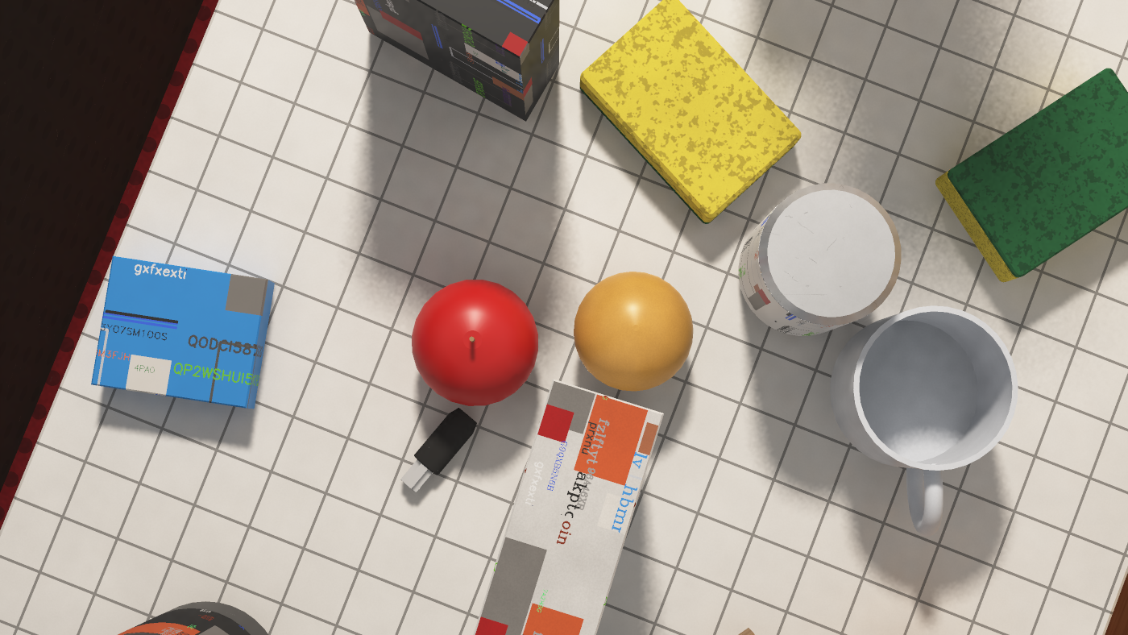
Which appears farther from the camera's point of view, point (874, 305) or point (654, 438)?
point (874, 305)

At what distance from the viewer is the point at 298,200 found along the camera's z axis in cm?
102.0

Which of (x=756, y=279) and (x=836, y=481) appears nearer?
(x=756, y=279)

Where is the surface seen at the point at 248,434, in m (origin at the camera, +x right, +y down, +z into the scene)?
(-0.181, 0.067, 1.011)

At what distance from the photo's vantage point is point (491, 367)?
0.95 metres

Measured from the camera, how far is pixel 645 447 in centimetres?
79.7

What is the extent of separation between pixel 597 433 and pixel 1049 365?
13.55 inches

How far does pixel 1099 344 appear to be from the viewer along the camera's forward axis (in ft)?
3.33

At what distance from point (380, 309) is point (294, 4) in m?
0.18

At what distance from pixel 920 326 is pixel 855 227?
0.13 meters

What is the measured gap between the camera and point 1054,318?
3.338 ft

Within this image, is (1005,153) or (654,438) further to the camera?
(1005,153)

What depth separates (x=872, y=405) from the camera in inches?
39.74

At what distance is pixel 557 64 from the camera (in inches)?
39.89

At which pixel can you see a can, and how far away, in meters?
[820,260], 0.908 meters

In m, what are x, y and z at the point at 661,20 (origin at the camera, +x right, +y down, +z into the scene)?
(0.055, -0.168, 0.996)

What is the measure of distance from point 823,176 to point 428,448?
0.28 m

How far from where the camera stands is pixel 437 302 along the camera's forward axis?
96.3 cm

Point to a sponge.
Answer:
(689, 109)
